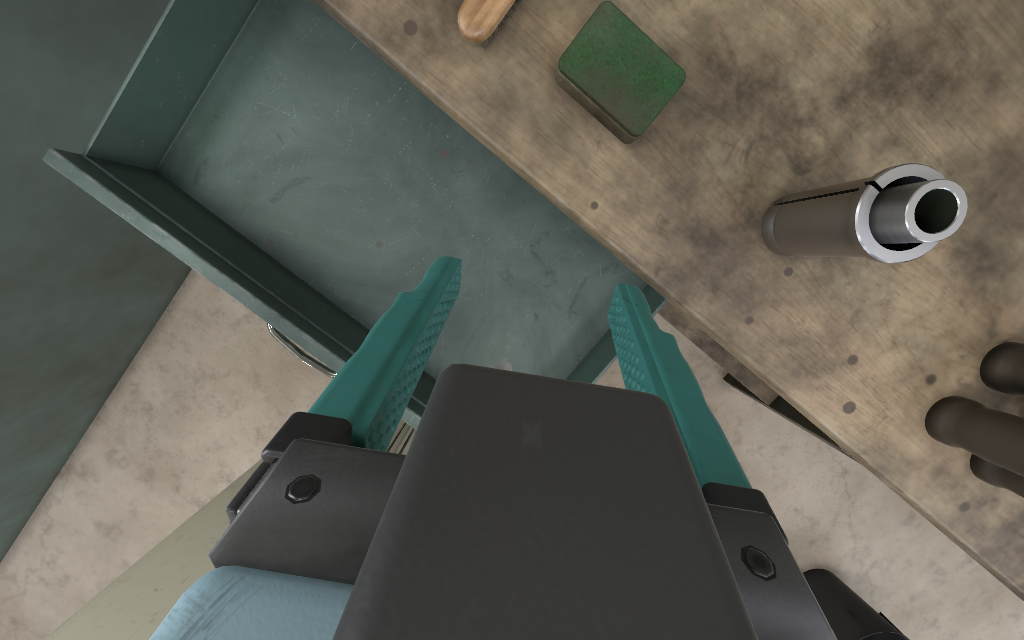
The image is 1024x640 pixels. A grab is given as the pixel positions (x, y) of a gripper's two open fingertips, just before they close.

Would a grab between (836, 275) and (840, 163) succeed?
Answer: No

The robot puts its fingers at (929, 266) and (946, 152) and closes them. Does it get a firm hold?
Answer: No

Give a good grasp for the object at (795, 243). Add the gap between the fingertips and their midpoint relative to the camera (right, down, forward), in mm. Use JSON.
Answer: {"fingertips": [[881, 270], [889, 158]], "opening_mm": 79, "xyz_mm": [270, -75, 274]}

